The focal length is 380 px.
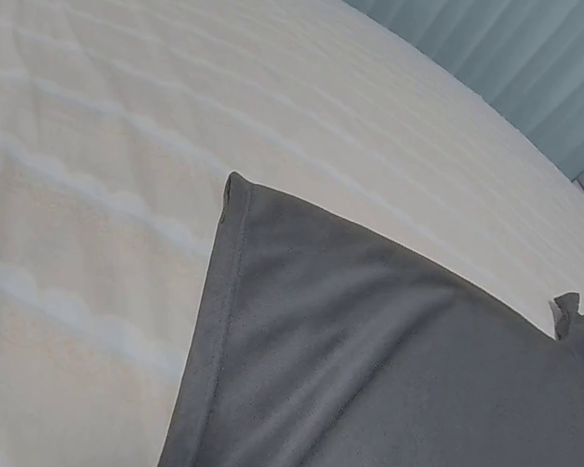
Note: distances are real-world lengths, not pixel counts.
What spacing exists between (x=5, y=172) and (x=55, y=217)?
0.046 m

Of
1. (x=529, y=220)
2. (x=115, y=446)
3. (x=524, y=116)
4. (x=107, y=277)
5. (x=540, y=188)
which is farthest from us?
(x=524, y=116)

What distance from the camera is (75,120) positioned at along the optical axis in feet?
0.787

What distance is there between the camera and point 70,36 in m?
0.319

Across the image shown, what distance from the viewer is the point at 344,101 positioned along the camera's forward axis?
485mm

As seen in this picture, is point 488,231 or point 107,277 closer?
point 107,277

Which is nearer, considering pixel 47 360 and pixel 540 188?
pixel 47 360

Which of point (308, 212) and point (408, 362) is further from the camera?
point (308, 212)

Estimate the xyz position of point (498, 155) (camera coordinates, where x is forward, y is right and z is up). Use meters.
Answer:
(0.762, 0.413, 0.169)

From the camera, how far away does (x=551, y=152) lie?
158.1 centimetres

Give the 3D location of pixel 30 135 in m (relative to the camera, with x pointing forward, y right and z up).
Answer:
(0.212, -0.159, 0.071)

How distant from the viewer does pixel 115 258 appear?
0.185 metres

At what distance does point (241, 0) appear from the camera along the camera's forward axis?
62.3 cm

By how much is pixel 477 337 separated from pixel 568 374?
0.171 meters

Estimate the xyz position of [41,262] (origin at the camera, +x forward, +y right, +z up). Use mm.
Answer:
(162, -119, -9)

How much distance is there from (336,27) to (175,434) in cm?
84.4

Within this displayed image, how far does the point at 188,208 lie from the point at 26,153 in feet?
0.346

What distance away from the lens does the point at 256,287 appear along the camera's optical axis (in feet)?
0.700

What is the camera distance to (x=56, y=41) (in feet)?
0.995

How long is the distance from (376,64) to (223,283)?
2.099 feet

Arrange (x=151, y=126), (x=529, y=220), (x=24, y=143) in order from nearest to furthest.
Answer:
(x=24, y=143) < (x=151, y=126) < (x=529, y=220)

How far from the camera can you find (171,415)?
0.147m

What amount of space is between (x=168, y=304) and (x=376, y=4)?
1.563m
